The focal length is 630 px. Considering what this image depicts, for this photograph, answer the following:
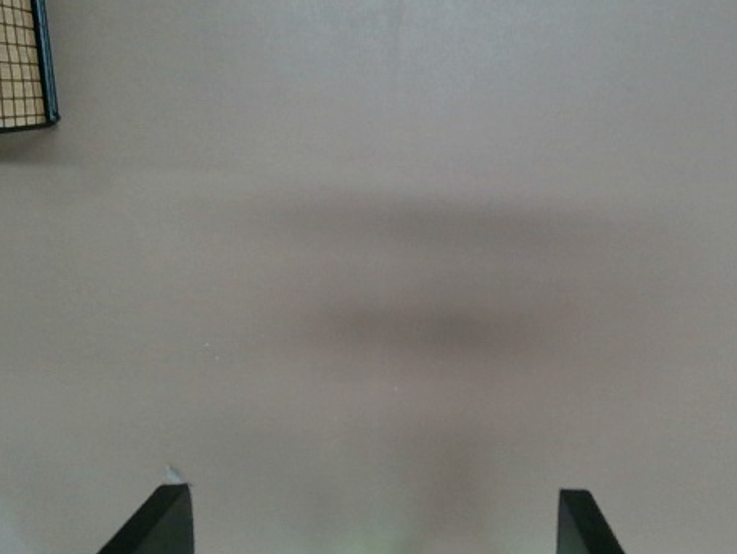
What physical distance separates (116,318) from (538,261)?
0.382 meters

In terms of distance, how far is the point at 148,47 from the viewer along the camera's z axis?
507mm

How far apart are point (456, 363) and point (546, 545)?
0.229m

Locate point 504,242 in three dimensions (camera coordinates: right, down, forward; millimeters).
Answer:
(118, -30, 531)

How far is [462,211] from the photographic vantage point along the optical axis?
526mm

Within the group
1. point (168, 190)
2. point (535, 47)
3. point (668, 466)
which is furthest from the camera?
point (668, 466)

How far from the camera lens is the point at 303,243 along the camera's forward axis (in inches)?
21.53

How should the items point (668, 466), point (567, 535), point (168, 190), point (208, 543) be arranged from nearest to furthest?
point (567, 535) → point (168, 190) → point (668, 466) → point (208, 543)

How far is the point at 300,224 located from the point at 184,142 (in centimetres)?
11.5

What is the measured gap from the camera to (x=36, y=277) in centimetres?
57.8

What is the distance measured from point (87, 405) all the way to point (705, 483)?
60.7 centimetres

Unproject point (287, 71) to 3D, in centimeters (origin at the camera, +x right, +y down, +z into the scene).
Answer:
(-6.4, -16.4, 50.4)

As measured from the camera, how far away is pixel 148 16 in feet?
1.641

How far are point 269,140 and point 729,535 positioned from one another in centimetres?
59.5

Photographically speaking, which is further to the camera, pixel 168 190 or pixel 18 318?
pixel 18 318

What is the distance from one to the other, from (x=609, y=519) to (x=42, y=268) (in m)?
0.590

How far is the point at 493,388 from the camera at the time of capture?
57.6 centimetres

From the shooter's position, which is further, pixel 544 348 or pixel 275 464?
pixel 275 464

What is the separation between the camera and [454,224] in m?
0.530

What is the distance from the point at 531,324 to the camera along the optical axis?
1.812 ft

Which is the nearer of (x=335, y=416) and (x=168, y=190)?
(x=168, y=190)

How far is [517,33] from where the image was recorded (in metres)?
0.478

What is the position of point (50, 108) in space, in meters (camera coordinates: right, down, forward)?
(-0.255, -0.136, 0.523)
